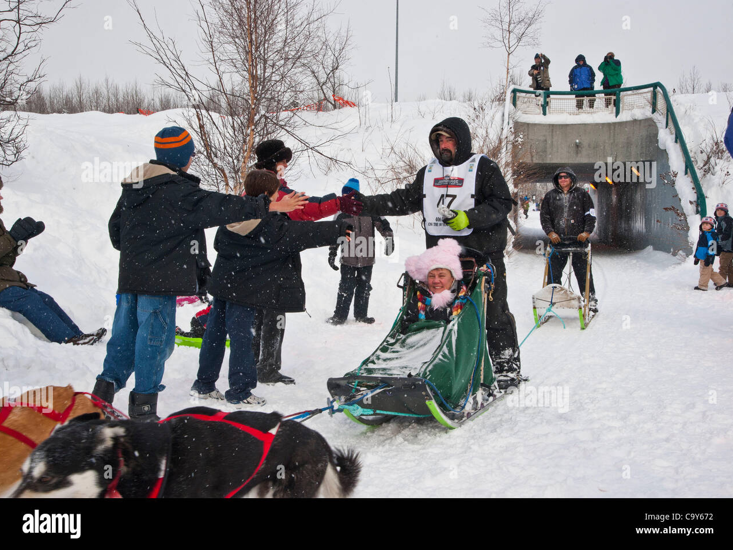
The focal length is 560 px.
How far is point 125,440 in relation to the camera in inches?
66.6

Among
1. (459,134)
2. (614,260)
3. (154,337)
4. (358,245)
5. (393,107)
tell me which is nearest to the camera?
(154,337)

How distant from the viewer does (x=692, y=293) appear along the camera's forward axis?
29.0 ft

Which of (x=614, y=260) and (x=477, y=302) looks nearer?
(x=477, y=302)

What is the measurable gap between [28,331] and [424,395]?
11.2ft

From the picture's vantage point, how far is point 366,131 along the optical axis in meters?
19.7

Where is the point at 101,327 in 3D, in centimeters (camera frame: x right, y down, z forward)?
(-246, 49, 518)

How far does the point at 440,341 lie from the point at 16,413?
2.24 metres

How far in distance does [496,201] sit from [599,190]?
22.9 m

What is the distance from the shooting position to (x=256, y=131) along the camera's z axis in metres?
8.22

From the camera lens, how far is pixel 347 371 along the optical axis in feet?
15.8

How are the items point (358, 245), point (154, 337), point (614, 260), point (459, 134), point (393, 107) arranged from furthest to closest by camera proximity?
point (393, 107) → point (614, 260) → point (358, 245) → point (459, 134) → point (154, 337)

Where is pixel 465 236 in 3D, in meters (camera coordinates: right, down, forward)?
(0.73, -0.28, 4.09)

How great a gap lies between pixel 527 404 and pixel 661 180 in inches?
525

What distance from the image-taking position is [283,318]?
4537mm

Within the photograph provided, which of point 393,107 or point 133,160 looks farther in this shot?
point 393,107

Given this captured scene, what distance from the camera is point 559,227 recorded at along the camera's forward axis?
733cm

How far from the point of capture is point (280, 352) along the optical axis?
4623 mm

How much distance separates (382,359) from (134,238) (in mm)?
1628

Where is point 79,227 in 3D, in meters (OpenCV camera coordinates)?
(-3.77, -0.63, 7.34)

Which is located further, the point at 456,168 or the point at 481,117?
the point at 481,117

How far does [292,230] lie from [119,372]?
1.32m

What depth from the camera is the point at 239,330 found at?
12.6 feet
